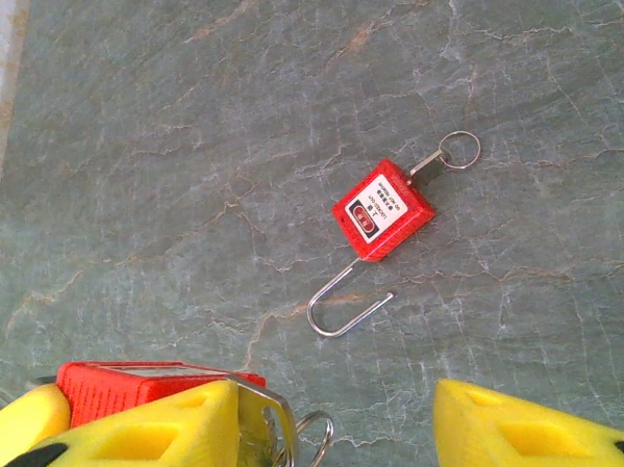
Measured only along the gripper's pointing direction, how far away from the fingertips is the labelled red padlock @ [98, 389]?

5 millimetres

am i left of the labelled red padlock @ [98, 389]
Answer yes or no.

no

